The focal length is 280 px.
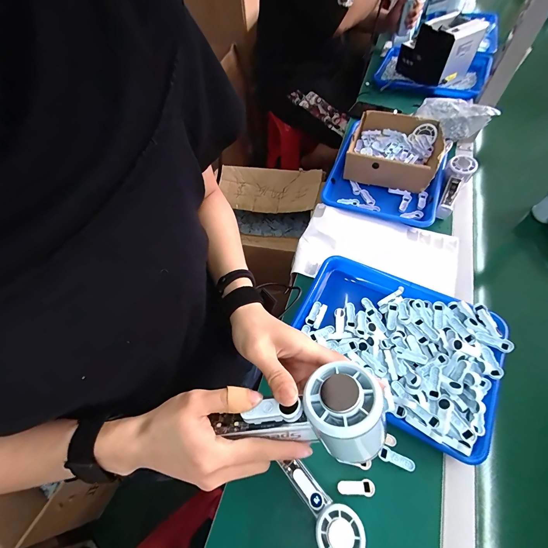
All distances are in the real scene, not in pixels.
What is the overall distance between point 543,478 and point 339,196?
82.1 centimetres

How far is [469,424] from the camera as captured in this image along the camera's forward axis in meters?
0.41

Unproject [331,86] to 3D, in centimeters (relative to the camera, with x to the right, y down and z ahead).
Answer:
(21.9, -71.6, 105.3)

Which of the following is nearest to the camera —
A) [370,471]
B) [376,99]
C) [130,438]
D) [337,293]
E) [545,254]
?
[130,438]

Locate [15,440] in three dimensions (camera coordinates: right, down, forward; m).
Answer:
(-0.209, 0.135, 0.223)

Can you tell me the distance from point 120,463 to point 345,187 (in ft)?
2.22

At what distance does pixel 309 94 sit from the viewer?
1082 mm

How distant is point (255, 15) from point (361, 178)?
1299mm

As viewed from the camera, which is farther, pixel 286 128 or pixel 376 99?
pixel 286 128

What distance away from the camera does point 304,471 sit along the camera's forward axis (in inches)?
15.17

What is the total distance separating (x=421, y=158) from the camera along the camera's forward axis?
707mm

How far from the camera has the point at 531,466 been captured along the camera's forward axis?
67.1 cm

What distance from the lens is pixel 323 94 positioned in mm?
1075

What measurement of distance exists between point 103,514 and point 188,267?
131.5 cm

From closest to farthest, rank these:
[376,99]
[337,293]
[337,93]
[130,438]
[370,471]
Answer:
[130,438], [370,471], [337,293], [376,99], [337,93]

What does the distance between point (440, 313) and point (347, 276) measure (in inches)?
7.04

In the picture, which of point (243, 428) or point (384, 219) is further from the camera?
point (384, 219)

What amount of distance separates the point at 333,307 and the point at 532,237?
0.53 meters

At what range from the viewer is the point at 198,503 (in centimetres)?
92.0

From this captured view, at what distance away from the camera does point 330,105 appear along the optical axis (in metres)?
1.08

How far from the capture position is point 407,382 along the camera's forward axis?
0.43 meters

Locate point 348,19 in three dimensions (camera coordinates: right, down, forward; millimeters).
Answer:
(240, -814, 881)

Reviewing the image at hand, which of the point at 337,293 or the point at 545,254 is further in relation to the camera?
the point at 545,254
